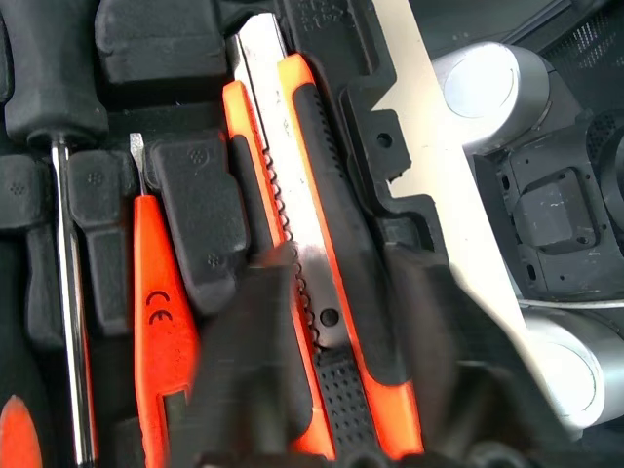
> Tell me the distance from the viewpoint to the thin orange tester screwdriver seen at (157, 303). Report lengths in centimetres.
The depth is 9.7cm.
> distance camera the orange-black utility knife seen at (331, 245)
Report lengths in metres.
I'd estimate 0.107m.
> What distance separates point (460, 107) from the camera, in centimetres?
About 30.7cm.
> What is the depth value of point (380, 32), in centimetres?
Its depth is about 12.0cm.
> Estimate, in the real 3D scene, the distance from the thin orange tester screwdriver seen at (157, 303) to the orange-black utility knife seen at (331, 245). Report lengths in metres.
It's about 0.048m.
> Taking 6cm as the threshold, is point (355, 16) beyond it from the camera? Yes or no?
yes
